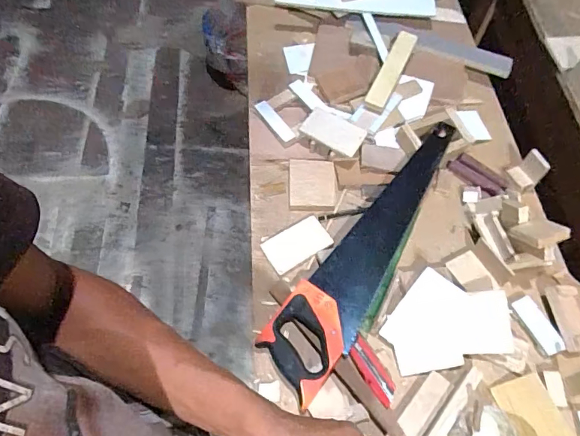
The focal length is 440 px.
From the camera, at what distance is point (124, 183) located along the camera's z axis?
1654mm

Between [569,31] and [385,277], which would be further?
[569,31]

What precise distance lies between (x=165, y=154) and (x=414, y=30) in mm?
1085

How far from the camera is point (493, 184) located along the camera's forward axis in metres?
0.789

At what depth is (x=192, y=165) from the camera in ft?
5.568

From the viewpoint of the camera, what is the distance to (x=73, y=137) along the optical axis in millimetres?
1718

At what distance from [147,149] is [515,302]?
1419 mm

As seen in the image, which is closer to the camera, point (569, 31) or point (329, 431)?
point (329, 431)

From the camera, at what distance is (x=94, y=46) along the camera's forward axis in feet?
6.118

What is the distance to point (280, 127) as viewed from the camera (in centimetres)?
81.0

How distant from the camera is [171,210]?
162.3 cm

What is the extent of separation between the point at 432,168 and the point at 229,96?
4.261ft

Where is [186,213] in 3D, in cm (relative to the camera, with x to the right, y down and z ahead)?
(-38.1, -1.5, 161.2)

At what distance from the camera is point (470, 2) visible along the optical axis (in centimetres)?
112.4

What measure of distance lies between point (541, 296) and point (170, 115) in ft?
4.949

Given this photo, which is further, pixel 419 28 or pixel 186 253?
pixel 186 253

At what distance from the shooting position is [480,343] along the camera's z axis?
64.1 centimetres

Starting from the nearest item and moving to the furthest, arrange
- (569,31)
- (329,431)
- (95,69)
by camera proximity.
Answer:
(329,431)
(569,31)
(95,69)

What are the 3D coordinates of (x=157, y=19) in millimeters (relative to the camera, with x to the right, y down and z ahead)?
(-622, -930, 2055)

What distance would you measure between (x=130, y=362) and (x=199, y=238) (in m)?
1.202

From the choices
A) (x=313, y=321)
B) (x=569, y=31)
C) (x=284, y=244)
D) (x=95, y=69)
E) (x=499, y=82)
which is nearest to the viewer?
(x=313, y=321)

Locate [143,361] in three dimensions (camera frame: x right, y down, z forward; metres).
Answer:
(-0.128, 0.125, 0.383)

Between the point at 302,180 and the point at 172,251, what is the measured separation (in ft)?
2.934
